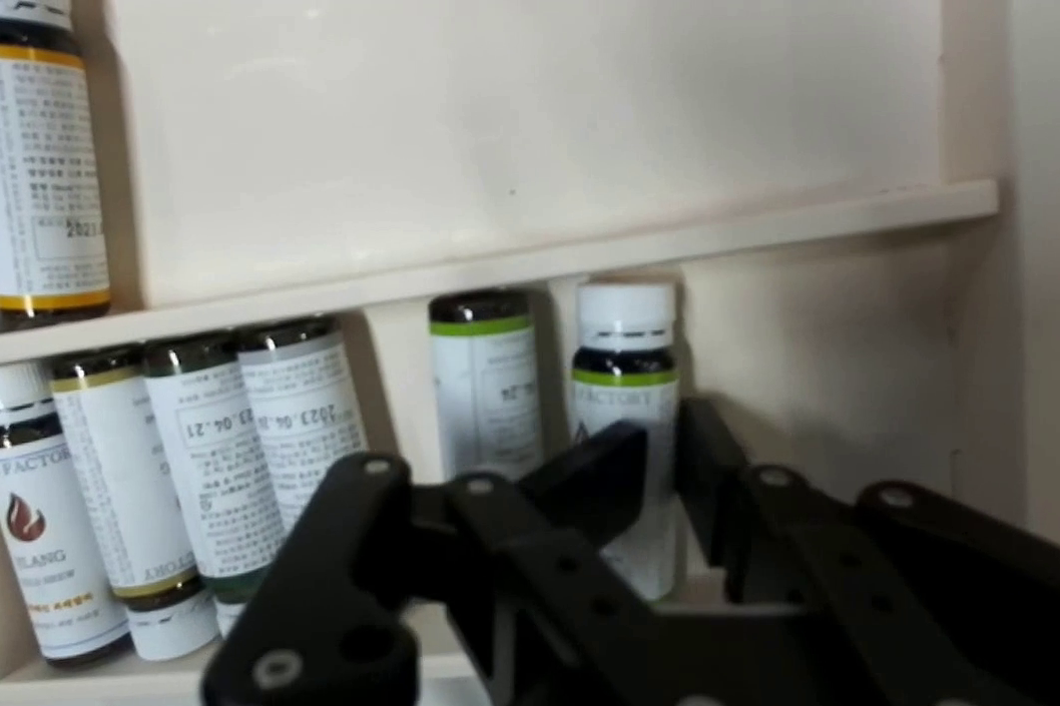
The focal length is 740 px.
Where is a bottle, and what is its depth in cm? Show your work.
Pixel: (22, 449)
Endpoints: (1, 526), (83, 500)
Apparent span = √((83 - 1)² + (526 - 500)²) = 86 px
Actual span ≈ 2.0 cm
Depth = focal length · actual span / apparent span = 740 · 2.0 / 86 = 17.2 cm
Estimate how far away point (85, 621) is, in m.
0.184
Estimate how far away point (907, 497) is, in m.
0.122
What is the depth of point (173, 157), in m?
0.182
